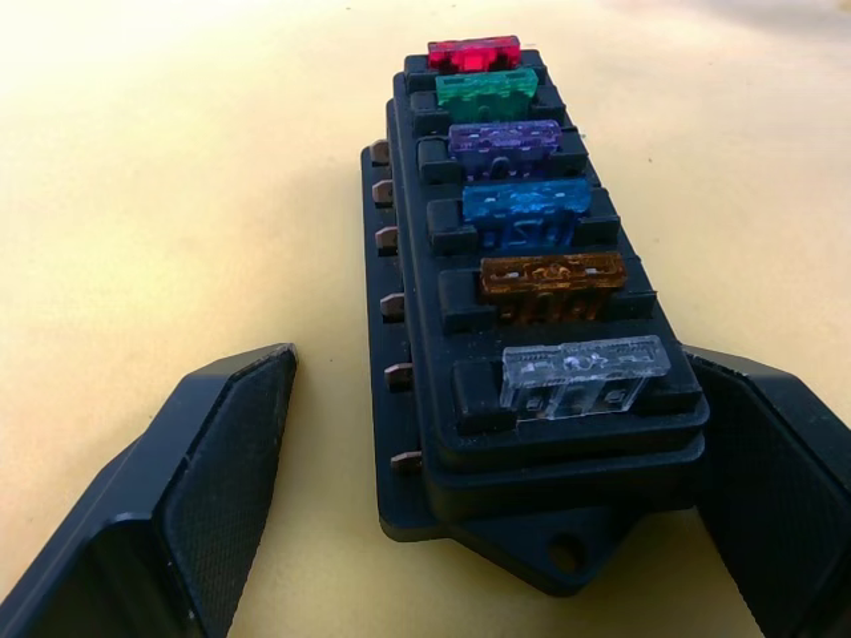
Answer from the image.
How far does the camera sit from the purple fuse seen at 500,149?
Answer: It's about 9.7 cm away.
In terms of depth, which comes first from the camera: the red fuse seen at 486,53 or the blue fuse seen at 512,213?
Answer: Closer: the blue fuse
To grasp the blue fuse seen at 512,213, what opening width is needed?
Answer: Best guess: 1.1 cm.
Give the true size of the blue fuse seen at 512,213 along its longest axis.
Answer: It's 2.1 cm long.
